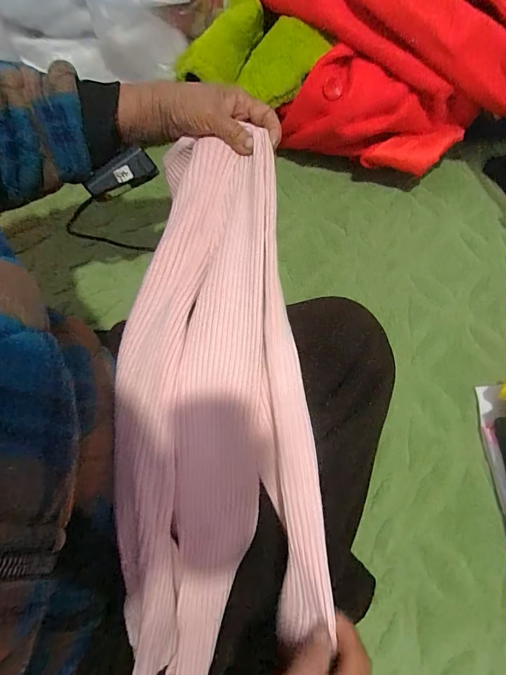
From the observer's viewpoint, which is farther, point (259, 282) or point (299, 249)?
point (299, 249)

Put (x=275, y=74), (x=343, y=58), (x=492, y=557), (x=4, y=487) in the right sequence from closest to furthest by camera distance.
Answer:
(x=4, y=487), (x=492, y=557), (x=343, y=58), (x=275, y=74)

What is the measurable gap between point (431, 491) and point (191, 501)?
0.267 metres

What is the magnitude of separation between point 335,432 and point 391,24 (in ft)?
1.688

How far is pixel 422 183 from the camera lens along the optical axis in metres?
0.600

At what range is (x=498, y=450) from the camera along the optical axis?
15.84 inches

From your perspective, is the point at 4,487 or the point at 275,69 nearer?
the point at 4,487

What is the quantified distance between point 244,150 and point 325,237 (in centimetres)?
21.2

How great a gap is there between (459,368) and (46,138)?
0.509 metres

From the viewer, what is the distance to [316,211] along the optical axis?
1.776ft

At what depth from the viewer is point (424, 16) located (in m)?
0.423

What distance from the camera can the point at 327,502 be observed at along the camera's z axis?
1.224ft

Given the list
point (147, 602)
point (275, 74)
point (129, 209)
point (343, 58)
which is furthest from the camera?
point (129, 209)

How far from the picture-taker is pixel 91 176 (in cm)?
36.5

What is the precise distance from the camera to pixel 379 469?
41.1cm

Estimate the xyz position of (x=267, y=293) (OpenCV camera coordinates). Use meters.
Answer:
(0.015, -0.039, 0.312)

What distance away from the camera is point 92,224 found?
24.00 inches

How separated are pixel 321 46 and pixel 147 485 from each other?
572 millimetres

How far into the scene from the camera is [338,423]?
1.203ft

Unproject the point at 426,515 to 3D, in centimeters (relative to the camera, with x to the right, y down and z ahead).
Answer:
(19.3, 19.3, 39.4)

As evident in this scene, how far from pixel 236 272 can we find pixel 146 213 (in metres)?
0.372

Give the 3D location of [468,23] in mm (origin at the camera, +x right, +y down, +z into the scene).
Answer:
(275, -399, 411)
